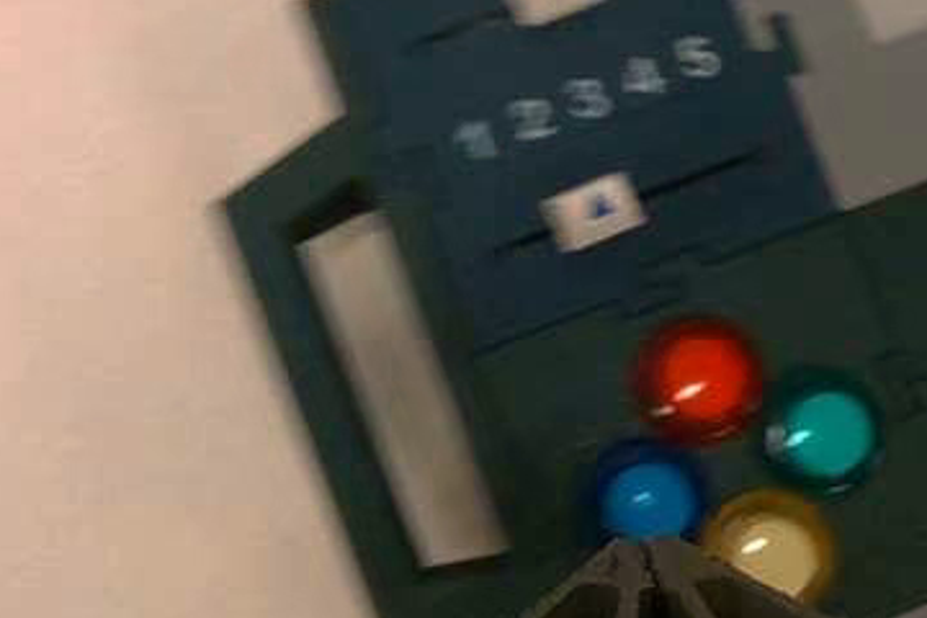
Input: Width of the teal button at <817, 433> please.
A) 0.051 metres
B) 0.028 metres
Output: B) 0.028 metres
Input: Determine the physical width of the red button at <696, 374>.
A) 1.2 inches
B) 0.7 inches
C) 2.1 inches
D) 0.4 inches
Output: A) 1.2 inches
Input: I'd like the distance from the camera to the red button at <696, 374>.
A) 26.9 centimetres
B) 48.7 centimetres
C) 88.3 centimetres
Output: A) 26.9 centimetres
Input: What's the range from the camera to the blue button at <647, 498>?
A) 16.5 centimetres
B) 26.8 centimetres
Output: B) 26.8 centimetres
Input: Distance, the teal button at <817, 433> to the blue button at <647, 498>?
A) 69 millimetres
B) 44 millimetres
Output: B) 44 millimetres
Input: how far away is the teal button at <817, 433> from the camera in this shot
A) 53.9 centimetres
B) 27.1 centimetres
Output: B) 27.1 centimetres
